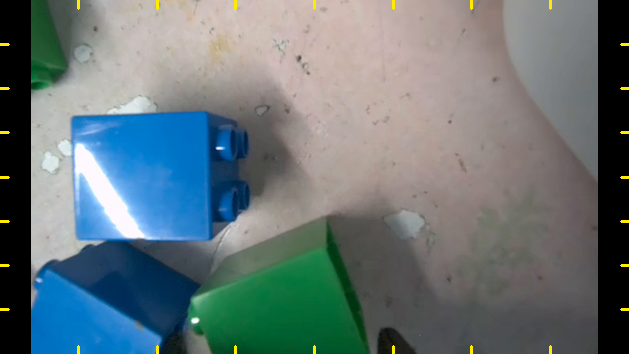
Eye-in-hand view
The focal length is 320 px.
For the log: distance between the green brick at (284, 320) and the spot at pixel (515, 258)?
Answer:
approximately 7.8 cm
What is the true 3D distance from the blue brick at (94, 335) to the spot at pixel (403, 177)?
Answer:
approximately 10.3 cm
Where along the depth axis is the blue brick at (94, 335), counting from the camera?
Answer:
approximately 8.6 cm
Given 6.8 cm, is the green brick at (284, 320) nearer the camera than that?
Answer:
no
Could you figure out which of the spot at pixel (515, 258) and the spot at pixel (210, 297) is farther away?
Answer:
the spot at pixel (515, 258)
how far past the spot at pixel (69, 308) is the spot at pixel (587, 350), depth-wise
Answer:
approximately 3.1 cm
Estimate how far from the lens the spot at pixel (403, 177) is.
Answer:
approximately 11.2 cm
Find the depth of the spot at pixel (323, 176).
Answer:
approximately 11.3 cm
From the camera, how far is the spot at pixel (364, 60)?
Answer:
approximately 10.9 cm
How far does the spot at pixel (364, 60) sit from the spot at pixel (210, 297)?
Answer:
approximately 8.3 cm
